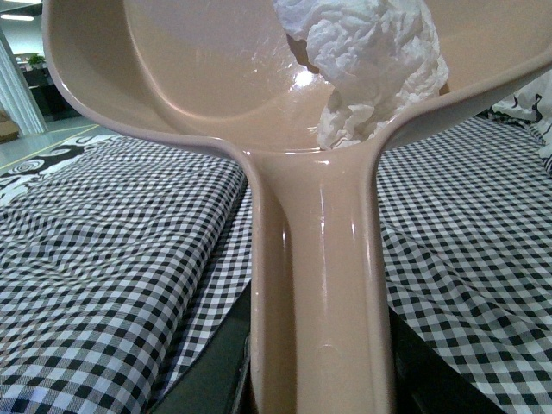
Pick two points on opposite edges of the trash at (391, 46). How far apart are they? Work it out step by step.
Real size ≈ 4.4 cm
Edge pixels: (319, 70), (435, 32)
Size in the image = √((435 - 319)² + (70 - 32)²) = 122 px
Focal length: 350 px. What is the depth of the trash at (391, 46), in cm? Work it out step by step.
Depth = focal length · real size / size in the image = 350 · 4.4 / 122 = 12.6 cm
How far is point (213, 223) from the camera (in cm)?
61.1
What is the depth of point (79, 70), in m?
0.16
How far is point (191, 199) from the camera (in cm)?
65.5
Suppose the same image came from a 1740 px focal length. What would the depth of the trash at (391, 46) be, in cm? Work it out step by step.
Depth = focal length · real size / size in the image = 1740 · 4.4 / 122 = 62.8 cm
